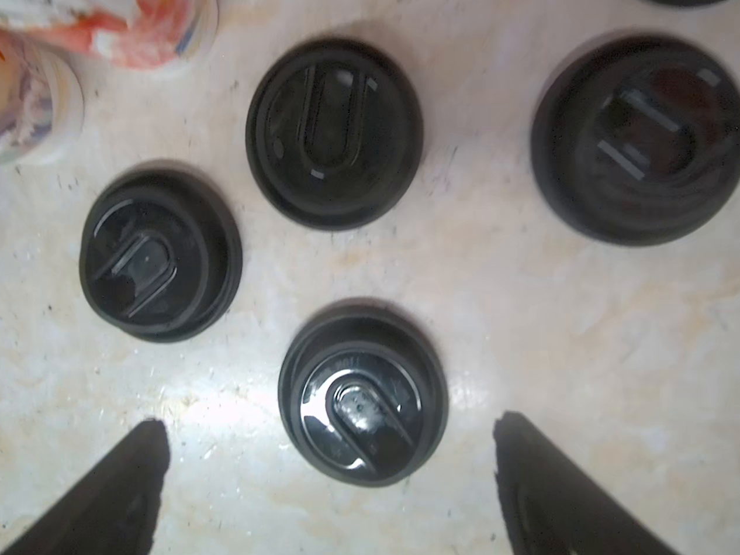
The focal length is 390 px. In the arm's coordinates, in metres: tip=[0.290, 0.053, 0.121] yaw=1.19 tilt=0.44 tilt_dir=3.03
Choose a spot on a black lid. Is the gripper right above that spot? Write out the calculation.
Black lid: pixel (336, 125)
Where the gripper would land: (354, 327)
Offset right in the picture ≈ -0.009 m
Offset up in the picture ≈ 0.093 m
Picture right, in the arm's axes = (cos(yaw), sin(yaw)) = (cos(1.19), sin(1.19)) = (0.372, 0.928)
Picture up, in the arm's axes = (-sin(yaw), cos(yaw)) = (-0.928, 0.372)
Move = offset right × picture right + offset up × picture up = -0.009 × (0.372, 0.928) + 0.093 × (-0.928, 0.372) = (-0.090, 0.026) m
New position = tip + move = (0.290, 0.053) + (-0.090, 0.026) = (0.200, 0.079) m
Distance to move = √((-0.090)² + 0.026²) = 0.094 m
Lined up (within 0.02 m)? 0.094 ≥ 0.02, so no
